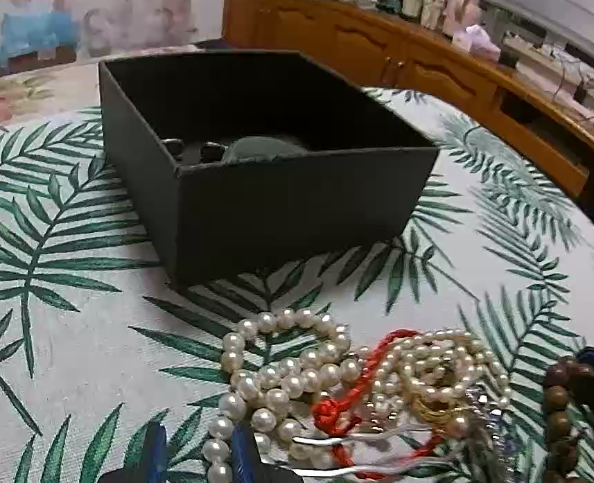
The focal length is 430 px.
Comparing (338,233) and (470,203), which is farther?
(470,203)

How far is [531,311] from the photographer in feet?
0.702

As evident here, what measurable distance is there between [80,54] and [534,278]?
207.6 cm

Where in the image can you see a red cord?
[337,411]

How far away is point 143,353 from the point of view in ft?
0.449

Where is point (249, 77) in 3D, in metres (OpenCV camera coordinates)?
(-0.024, -0.103, 0.252)

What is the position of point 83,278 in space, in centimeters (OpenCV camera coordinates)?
(-8.5, 1.3, 15.6)

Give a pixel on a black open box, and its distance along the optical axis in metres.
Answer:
[267,170], 0.144 metres

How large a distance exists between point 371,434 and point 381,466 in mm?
11

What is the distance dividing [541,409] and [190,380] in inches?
6.23

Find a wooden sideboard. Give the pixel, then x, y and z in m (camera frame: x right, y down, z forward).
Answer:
(441, 58), at (0.504, -0.622, 1.286)

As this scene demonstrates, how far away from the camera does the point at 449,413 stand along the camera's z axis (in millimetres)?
134

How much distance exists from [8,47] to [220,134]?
1.832m

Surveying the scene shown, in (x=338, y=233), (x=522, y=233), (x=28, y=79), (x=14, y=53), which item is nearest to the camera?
(x=338, y=233)

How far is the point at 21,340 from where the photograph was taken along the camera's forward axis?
0.127 metres

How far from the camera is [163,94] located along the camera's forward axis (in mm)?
226

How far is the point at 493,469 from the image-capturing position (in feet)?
0.432

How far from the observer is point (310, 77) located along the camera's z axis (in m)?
0.256

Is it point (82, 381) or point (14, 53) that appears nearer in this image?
point (82, 381)

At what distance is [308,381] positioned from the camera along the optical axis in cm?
13.5
